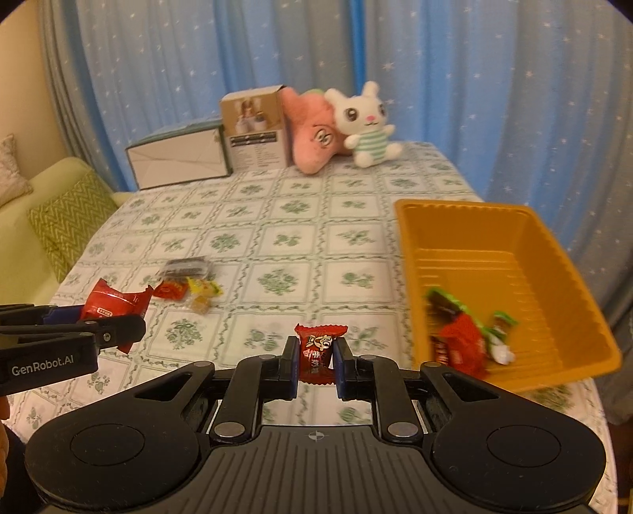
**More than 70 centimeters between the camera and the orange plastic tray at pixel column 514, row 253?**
nope

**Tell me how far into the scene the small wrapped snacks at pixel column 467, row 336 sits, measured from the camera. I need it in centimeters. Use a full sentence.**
Measured from the camera, the small wrapped snacks at pixel column 467, row 336 is 23.6 centimeters away.

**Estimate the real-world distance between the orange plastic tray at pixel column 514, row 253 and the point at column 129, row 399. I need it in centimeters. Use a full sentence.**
The 3D distance between the orange plastic tray at pixel column 514, row 253 and the point at column 129, row 399 comes to 45.8 centimeters.

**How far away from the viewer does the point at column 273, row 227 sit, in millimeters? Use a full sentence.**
From the viewpoint of this photo, the point at column 273, row 227 is 462 millimeters away.

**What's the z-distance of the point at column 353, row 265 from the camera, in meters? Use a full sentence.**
The point at column 353, row 265 has a depth from the camera of 0.383 meters.

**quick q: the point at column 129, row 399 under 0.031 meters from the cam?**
nope

